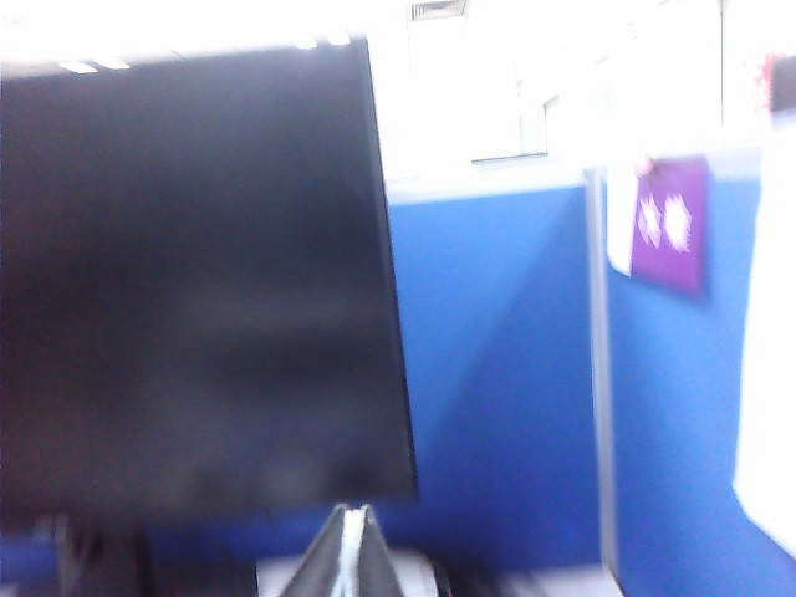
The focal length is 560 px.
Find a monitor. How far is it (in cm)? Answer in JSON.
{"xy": [200, 285], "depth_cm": 44.8}
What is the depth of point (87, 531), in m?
0.489
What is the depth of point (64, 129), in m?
0.427
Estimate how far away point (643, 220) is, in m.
0.494
